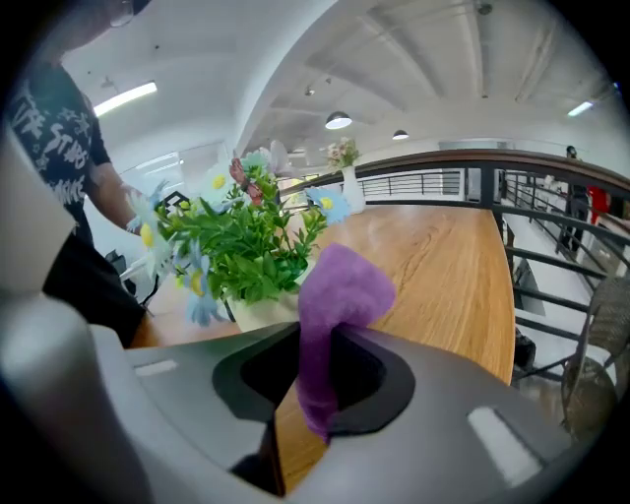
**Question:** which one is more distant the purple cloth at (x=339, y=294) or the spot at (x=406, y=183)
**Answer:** spot at (x=406, y=183)

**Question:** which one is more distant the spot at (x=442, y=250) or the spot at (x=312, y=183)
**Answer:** spot at (x=312, y=183)

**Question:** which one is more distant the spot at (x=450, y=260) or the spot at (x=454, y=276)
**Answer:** spot at (x=450, y=260)

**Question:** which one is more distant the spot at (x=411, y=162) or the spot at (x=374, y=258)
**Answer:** spot at (x=411, y=162)

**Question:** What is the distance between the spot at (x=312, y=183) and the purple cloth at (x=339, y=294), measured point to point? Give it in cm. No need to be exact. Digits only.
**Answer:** 118

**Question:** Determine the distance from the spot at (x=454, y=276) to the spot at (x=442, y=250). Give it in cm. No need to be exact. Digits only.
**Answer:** 8

